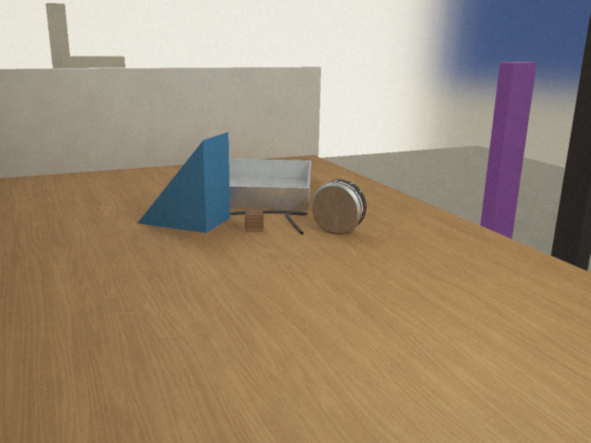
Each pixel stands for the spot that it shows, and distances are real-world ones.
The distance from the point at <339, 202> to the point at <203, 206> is 21.4 cm.
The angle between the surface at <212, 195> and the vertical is 0°.
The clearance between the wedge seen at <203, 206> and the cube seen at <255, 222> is 4.3 cm.
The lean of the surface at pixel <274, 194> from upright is 0°.
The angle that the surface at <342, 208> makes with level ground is 90°.
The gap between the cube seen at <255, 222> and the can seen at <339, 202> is 7.8 cm.
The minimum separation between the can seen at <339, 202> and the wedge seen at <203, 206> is 14.9 cm.
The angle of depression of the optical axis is 18°.
